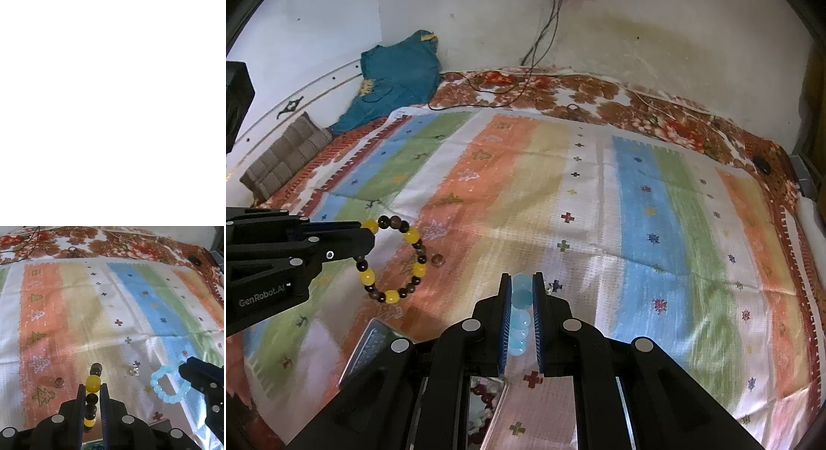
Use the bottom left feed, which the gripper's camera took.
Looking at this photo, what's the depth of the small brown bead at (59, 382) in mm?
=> about 264 millimetres
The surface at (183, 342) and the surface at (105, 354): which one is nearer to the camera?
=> the surface at (105, 354)
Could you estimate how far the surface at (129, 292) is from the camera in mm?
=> about 474 millimetres
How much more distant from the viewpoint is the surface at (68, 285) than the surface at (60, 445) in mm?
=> about 381 millimetres
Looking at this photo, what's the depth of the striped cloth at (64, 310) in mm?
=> about 372 millimetres
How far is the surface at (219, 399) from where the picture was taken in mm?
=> about 105 millimetres
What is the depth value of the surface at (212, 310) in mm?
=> about 572 millimetres
